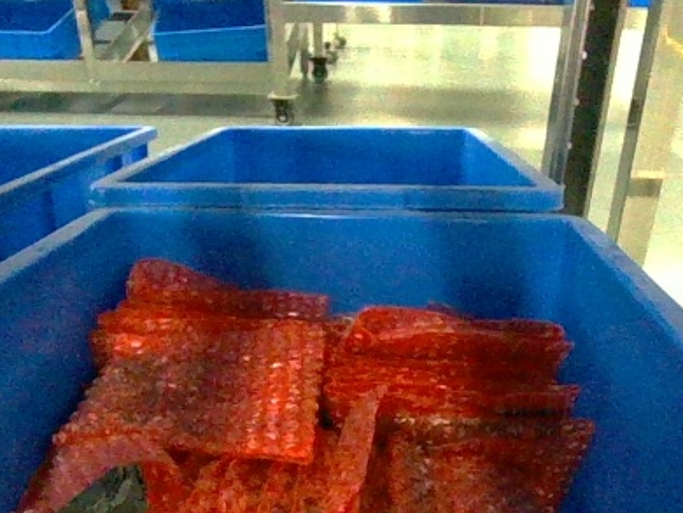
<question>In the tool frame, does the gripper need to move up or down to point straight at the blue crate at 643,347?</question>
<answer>The gripper should go down.</answer>
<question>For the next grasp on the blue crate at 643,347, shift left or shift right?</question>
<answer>Confirmed: right.</answer>
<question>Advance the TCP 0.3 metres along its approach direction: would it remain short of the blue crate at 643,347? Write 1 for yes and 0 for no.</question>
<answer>0</answer>
